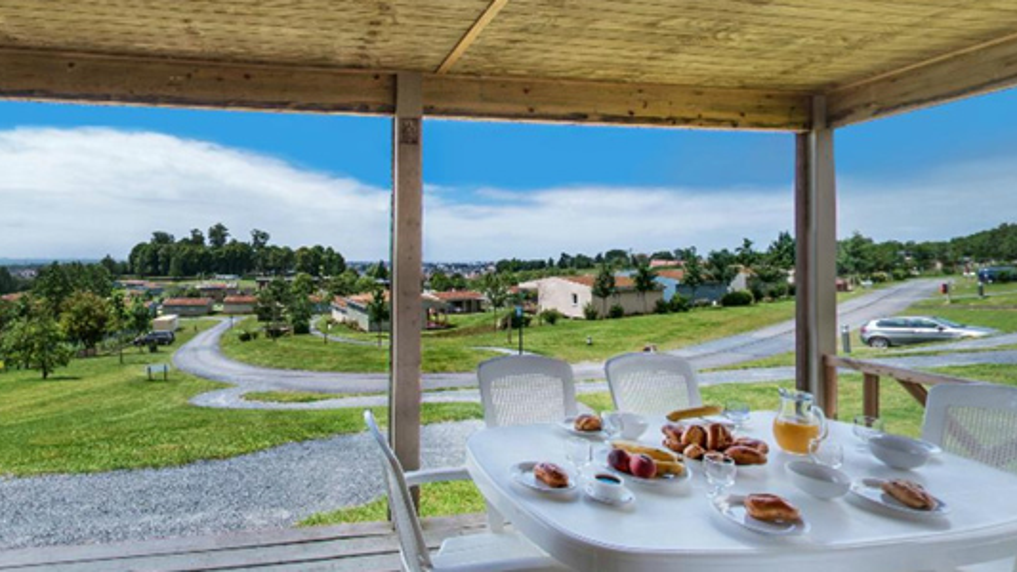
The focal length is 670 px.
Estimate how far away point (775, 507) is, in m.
1.408
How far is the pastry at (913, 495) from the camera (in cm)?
150.8
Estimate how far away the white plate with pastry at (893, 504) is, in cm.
155.1
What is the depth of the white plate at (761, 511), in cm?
144.6
